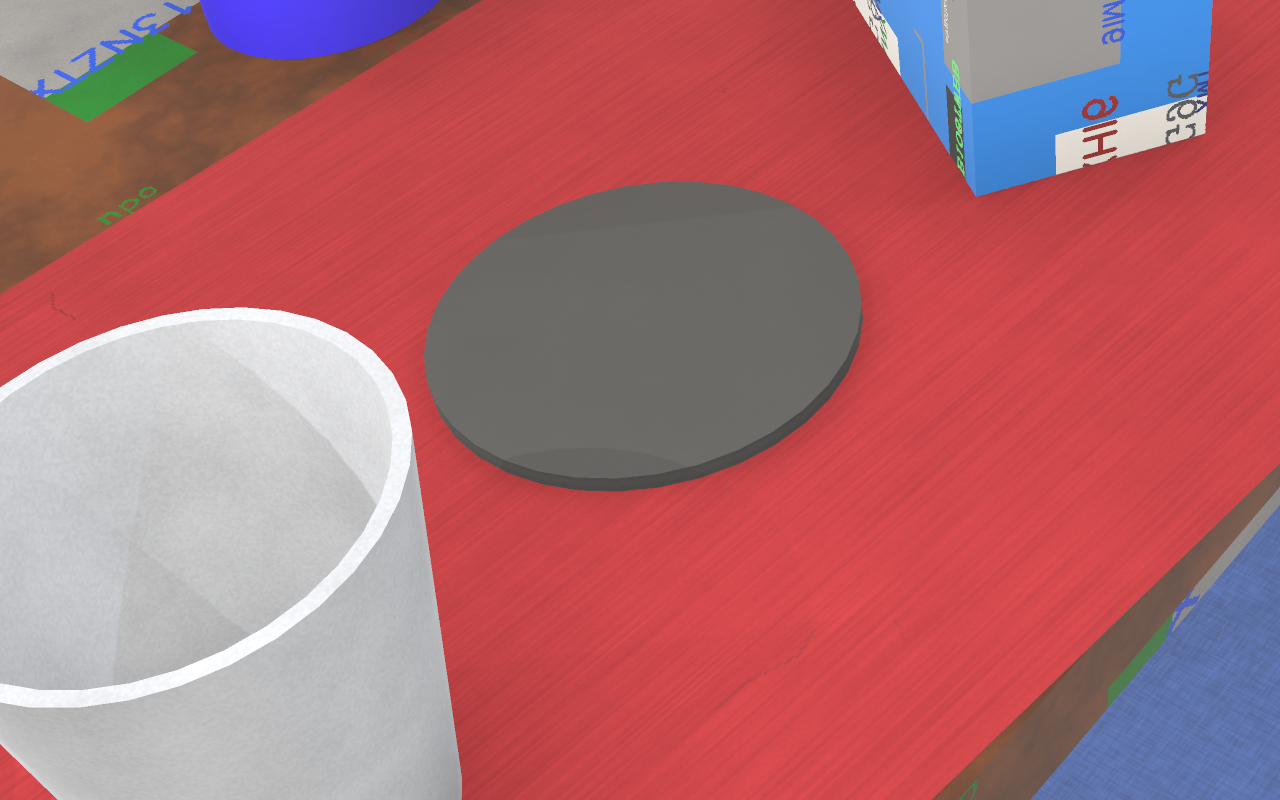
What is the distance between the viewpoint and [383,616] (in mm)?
276

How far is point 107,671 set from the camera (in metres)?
0.329

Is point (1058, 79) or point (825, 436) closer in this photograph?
point (825, 436)

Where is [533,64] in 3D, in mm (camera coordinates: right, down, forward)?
(-29, -92, 510)

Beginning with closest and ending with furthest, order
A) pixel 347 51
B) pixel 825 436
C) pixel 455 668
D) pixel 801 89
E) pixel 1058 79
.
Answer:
1. pixel 455 668
2. pixel 825 436
3. pixel 1058 79
4. pixel 801 89
5. pixel 347 51

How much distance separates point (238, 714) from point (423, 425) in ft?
0.507

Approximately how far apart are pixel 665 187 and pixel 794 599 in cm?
13.3

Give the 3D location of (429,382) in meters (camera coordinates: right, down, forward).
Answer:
(-0.047, -0.004, 0.416)

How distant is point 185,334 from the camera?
1.020 ft

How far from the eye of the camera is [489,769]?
0.341 metres

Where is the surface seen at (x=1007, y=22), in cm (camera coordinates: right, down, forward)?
(8.0, -8.2, 40.6)

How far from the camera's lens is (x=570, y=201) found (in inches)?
17.93

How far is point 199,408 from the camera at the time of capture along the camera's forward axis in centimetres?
31.9

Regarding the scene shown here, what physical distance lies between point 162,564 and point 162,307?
0.458 ft

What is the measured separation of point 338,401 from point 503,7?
25.3 cm

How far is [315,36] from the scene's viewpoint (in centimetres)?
52.6

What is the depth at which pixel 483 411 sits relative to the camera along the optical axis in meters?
0.406

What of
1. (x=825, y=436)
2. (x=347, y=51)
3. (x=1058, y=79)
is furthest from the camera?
(x=347, y=51)

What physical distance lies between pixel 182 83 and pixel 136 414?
9.43 inches

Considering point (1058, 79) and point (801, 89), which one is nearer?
point (1058, 79)

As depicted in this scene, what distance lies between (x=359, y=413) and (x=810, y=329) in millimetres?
134

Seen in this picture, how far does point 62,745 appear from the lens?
0.861ft
